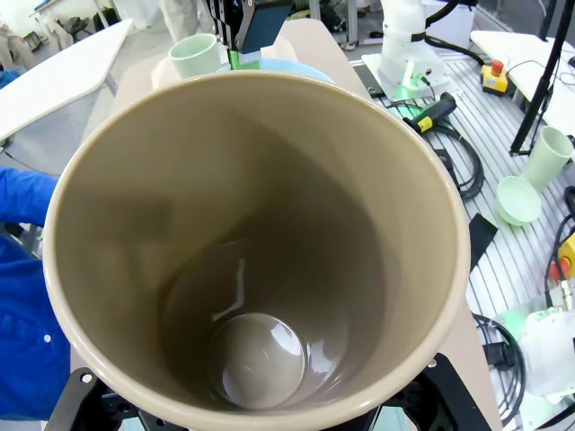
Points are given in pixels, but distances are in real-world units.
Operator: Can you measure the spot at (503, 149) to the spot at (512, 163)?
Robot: 4.9 cm
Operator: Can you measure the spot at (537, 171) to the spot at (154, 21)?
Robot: 409.7 cm
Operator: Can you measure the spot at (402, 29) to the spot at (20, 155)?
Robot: 310.6 cm
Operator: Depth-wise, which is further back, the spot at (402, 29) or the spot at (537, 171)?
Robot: the spot at (402, 29)
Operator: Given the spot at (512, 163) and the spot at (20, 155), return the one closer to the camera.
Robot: the spot at (512, 163)
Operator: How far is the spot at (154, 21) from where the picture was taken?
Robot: 320.8 cm
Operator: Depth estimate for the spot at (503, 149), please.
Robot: 67.8 cm
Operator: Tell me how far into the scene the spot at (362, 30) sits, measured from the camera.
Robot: 236.6 cm
